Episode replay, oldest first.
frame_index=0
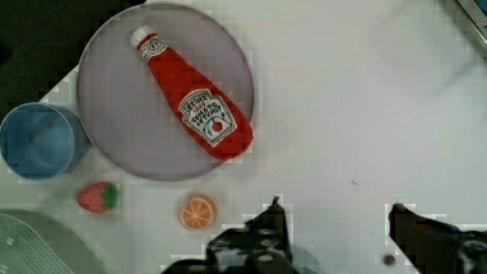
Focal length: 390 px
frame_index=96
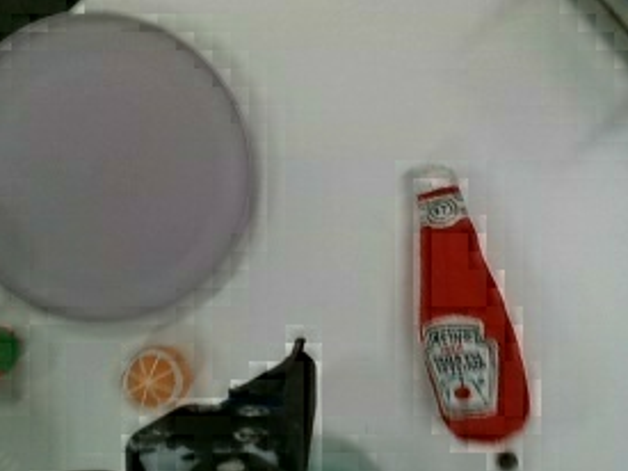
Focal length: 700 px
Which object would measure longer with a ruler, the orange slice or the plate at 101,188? plate
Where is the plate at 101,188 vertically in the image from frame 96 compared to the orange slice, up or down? up
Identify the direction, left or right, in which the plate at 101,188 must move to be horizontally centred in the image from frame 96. right
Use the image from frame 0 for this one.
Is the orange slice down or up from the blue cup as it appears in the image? down
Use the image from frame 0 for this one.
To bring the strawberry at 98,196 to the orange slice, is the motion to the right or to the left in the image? right
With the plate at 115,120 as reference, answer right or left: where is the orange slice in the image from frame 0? right
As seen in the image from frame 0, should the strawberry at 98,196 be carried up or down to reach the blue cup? up
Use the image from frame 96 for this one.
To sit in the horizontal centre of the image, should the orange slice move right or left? right
